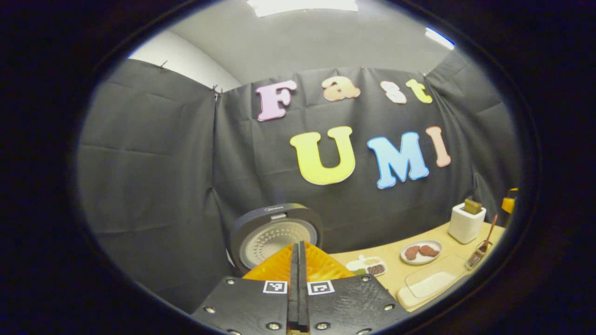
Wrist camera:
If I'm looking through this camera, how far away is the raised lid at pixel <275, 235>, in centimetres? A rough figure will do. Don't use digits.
twenty-nine centimetres

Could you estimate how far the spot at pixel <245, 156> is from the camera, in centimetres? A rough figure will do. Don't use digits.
eighty-four centimetres

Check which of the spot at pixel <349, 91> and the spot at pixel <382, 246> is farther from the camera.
the spot at pixel <349, 91>

